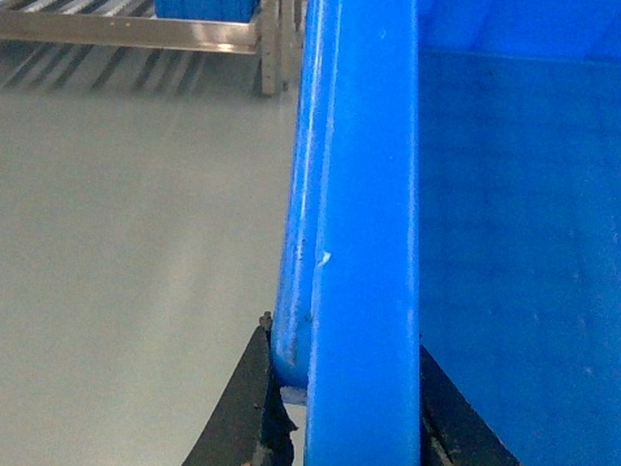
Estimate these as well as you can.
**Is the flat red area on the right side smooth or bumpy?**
That area is blue, not red; it looks mostly smooth.

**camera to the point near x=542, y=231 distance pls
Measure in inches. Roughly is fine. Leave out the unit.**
10

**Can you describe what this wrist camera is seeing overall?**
A long, glossy blue object runs down the middle of the view, with dark gripper fingers around its lower end. A flat blue surface fills the right side, and a plain greyish-beige surface is on the left. Part of a metal structure shows at the top left.

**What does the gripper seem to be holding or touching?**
It seems to be gripping a long, shiny blue object.

